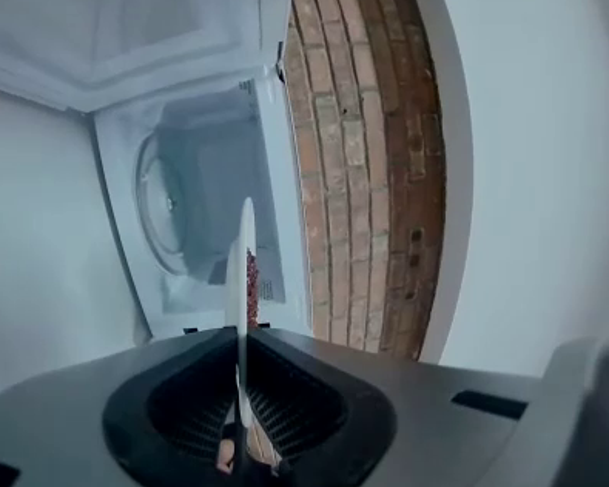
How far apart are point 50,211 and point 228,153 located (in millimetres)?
358

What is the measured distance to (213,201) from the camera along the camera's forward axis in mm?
463

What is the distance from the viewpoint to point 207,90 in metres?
0.203

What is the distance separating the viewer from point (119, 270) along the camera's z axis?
241 millimetres

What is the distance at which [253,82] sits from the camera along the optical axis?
0.682 ft

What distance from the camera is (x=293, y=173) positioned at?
24.8cm

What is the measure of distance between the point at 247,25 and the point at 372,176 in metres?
0.496

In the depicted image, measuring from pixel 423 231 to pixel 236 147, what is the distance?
0.549 metres

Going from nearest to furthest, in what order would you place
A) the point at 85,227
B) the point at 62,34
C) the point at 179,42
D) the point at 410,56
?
the point at 62,34 < the point at 179,42 < the point at 85,227 < the point at 410,56

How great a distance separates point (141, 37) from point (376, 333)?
2.845 feet

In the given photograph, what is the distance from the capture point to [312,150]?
522mm

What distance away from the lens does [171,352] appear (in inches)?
2.90

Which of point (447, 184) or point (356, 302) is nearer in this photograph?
point (447, 184)

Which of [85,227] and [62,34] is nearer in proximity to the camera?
[62,34]

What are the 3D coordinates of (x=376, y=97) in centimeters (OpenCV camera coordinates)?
(19.2, -34.2, 50.9)

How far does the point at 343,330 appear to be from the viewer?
73.0 centimetres

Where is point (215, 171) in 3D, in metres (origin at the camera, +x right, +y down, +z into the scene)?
(-0.183, -0.150, 0.444)

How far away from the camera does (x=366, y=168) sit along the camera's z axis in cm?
56.5

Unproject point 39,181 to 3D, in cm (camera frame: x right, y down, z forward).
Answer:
(-23.5, -5.1, 11.7)

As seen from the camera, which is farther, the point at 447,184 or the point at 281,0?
the point at 447,184

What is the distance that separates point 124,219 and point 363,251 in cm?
56.3

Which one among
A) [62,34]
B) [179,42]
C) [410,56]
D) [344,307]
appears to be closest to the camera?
[62,34]

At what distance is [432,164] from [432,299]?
1.388 ft
